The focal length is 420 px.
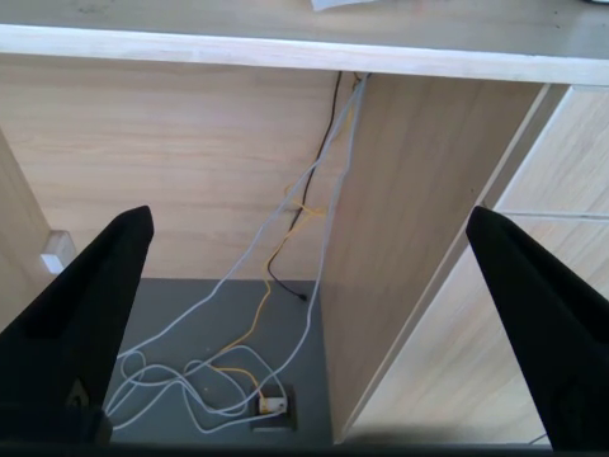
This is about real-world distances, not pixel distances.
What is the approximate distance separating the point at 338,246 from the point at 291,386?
1.324ft

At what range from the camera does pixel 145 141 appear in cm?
94.5

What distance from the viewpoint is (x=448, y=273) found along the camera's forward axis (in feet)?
1.560

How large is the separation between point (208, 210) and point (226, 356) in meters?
0.412

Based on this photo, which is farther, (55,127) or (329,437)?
(329,437)

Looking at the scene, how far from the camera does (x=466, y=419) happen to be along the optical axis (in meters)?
0.804

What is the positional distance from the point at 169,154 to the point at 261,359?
1.993ft

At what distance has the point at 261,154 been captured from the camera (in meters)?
0.981

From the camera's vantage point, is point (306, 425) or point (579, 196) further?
point (306, 425)

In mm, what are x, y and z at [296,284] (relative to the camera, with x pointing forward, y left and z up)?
(1335, 22, -180)

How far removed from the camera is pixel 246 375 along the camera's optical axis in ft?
3.760

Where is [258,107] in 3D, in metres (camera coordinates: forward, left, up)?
(0.896, 0.095, 0.254)

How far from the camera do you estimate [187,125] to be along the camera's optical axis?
920 millimetres

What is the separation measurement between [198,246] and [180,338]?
26.7 centimetres

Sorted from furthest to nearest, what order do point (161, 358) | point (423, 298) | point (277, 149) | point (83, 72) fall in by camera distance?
point (161, 358)
point (277, 149)
point (83, 72)
point (423, 298)

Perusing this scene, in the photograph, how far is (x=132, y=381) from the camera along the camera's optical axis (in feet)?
3.649

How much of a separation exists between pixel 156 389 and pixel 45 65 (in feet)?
2.665

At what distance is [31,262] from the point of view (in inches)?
39.96

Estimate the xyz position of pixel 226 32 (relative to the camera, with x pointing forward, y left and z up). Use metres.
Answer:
(0.206, 0.037, 0.095)

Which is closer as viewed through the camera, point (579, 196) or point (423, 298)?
point (579, 196)

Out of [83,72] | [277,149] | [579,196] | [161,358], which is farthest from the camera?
[161,358]

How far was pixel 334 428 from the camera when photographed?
106.2 cm

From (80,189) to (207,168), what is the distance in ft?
1.088
